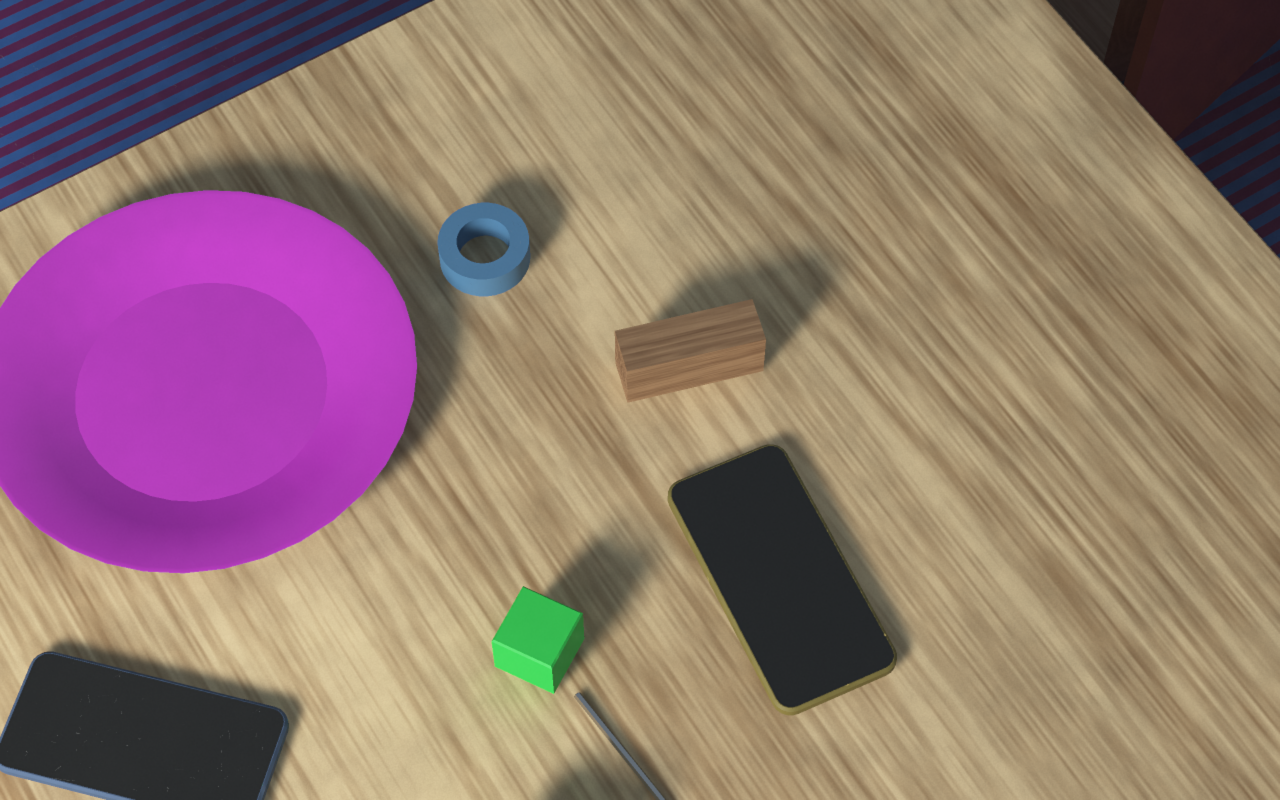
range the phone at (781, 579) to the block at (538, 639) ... 14 centimeters
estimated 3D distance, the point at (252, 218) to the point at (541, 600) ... 31 centimeters
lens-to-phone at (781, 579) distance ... 135 centimeters
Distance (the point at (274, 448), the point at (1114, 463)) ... 48 centimeters
